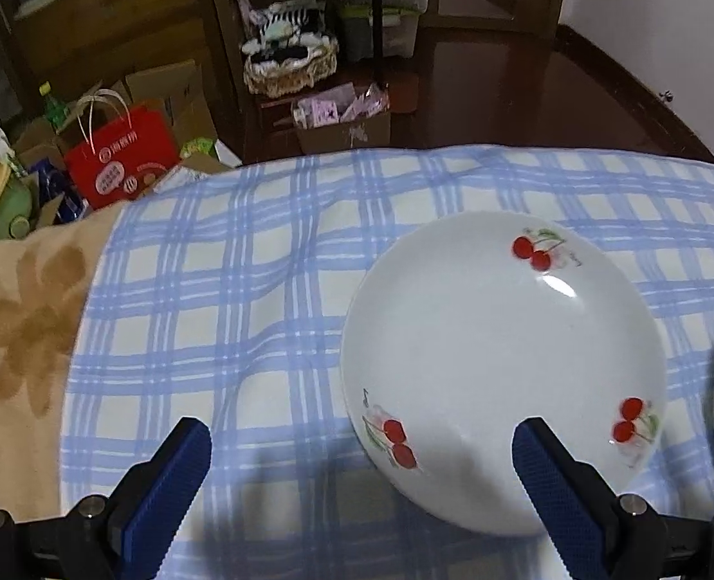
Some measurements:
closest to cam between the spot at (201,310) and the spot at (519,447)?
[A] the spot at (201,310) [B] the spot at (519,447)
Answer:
B
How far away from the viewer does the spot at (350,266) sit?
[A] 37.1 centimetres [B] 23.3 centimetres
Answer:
B
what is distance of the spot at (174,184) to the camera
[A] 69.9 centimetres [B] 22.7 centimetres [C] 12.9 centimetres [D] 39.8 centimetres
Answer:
A
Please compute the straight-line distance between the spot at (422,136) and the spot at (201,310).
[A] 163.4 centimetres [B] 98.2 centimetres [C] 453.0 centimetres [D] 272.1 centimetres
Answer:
B
